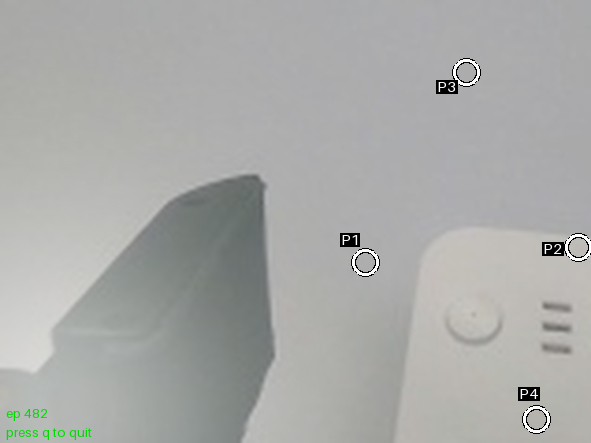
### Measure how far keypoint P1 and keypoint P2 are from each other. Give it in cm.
approximately 7.0 cm

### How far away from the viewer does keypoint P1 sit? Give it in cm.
approximately 26.1 cm

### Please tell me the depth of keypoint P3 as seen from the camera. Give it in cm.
approximately 31.2 cm

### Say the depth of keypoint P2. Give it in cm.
approximately 21.9 cm

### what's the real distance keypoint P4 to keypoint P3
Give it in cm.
approximately 16.2 cm

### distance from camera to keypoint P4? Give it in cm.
approximately 19.0 cm

